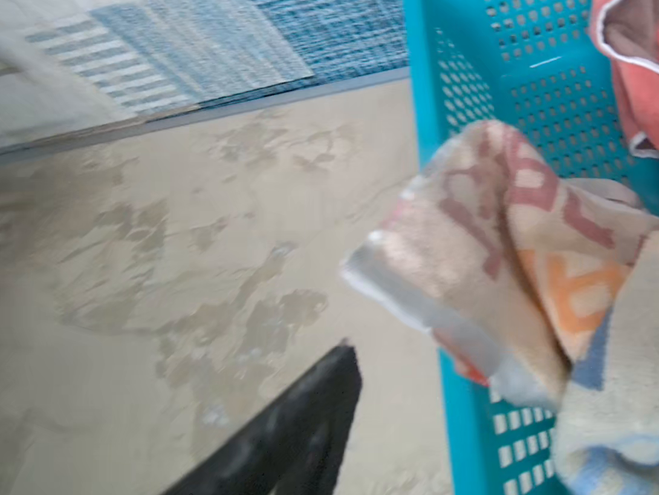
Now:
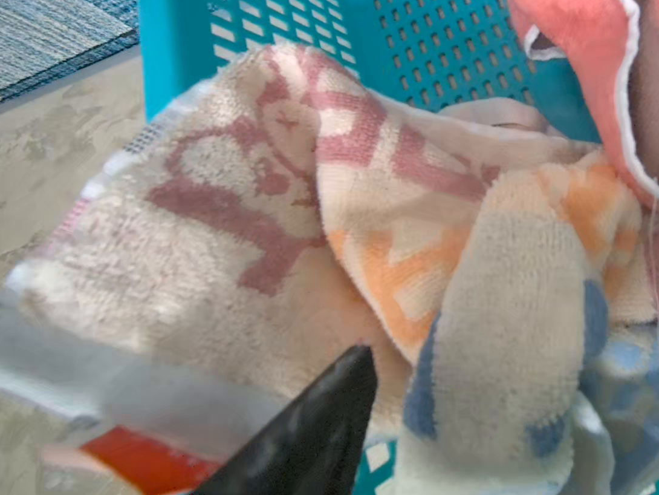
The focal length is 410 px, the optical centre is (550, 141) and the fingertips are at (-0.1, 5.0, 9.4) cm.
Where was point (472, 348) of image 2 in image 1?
[636, 333]
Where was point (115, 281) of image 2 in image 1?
[424, 251]
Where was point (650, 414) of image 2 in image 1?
out of view
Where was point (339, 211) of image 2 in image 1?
[532, 237]
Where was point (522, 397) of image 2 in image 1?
out of view
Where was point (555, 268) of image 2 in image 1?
out of view
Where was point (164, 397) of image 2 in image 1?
[453, 327]
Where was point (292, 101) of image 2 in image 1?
[488, 159]
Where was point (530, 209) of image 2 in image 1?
out of view
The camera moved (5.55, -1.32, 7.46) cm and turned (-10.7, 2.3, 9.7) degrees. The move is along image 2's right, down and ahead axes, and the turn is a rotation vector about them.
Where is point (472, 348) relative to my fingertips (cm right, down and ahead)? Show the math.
Match in image 1: (636, 333)
Lens distortion: small
Without the rotation = (636, 333) rotated by (10.7, -2.3, -9.7) degrees = (637, 231)
Disparity in x = 637 − 472 = 165 px
Pixels from centre = 637 − 550 = 87 px
Depth = (focal length × move right − pixels from centre × move ahead) ÷ disparity = (410 × 5.55 − 87 × 7.46) ÷ 165 = (2275.5 − 649.02) ÷ 165 = 1626.48 ÷ 165 = 9.9 cm
Right of the camera ≈ -1.9 cm
Down from the camera ≈ 4.7 cm
Offset = (right, down, depth) − fingertips = (-1.9, 4.7, 9.9) − (-0.1, 5.0, 9.4) = (-1.8, -0.3, 0.5) cm
Would closing now pinch that exact spot? maybe
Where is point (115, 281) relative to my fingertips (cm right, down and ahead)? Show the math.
Match in image 1: (424, 251)
Lens distortion: small
Without the rotation = (424, 251) rotated by (10.7, -2.3, -9.7) degrees = (424, 193)
Disparity in x = 424 − 115 = 309 px
Pixels from centre = 424 − 550 = -126 px
Depth = (focal length × move right − pixels from centre × move ahead) ÷ disparity = (410 × 5.55 − (-126) × 7.46) ÷ 309 = (2275.5 − (-939.96)) ÷ 309 = 3215.46 ÷ 309 = 10.4 cm
Right of the camera ≈ -11.1 cm
Down from the camera ≈ 3.3 cm
Offset = (right, down, depth) − fingertips = (-11.1, 3.3, 10.4) − (-0.1, 5.0, 9.4) = (-11.0, -1.7, 1.0) cm
Would closing now pinch that exact spot? no
